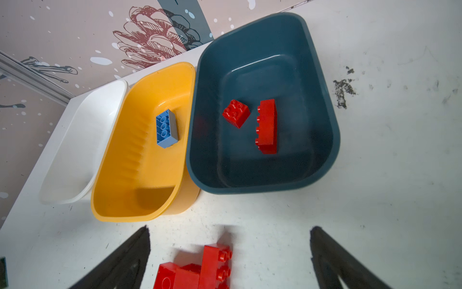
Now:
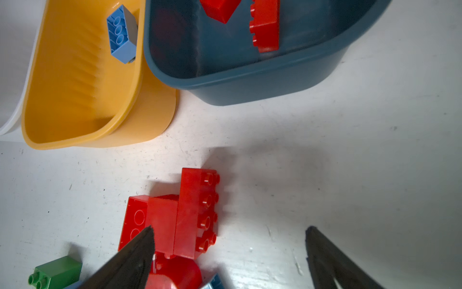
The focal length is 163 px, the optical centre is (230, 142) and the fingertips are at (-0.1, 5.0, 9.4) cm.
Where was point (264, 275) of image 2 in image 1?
out of view
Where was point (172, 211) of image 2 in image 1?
[194, 283]
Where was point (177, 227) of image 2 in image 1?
out of view
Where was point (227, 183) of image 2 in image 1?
[237, 258]
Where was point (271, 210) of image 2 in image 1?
[272, 288]
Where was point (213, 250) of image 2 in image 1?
out of view
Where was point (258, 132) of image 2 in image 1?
[262, 217]
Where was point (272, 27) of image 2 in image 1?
[271, 145]
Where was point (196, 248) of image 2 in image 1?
out of view
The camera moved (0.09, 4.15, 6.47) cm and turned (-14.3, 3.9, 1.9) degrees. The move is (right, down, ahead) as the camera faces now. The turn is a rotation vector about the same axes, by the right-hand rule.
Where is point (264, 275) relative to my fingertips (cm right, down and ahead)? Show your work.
Same point in image 1: out of view, so can't triangulate
Depth ≈ 13.2 cm
Right of the camera ≈ 2.8 cm
Down from the camera ≈ 10.2 cm
From the fingertips = (right, down, depth) − fingertips = (2.8, 10.2, 13.2) − (-0.1, 5.0, 9.4) = (2.9, 5.2, 3.8) cm
Between the fingers? no
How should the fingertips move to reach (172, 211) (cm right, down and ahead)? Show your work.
Same point in image 1: (194, 283)
Lens distortion: small
Without the rotation = (194, 283) rotated by (14.3, -3.9, -1.9) degrees = (192, 226)
Disparity in x = 192 − 172 = 20 px
Pixels from centre = 192 − 230 = -38 px
Depth = (focal length × move right − pixels from centre × move ahead) ÷ disparity = (163 × 0.09 − (-38) × 6.47) ÷ 20 = (14.67 − (-245.86)) ÷ 20 = 260.53 ÷ 20 = 13.0 cm
Right of the camera ≈ -4.7 cm
Down from the camera ≈ 5.3 cm
From the fingertips = (right, down, depth) − fingertips = (-4.7, 5.3, 13.0) − (-0.1, 5.0, 9.4) = (-4.6, 0.3, 3.6) cm
Between the fingers? no
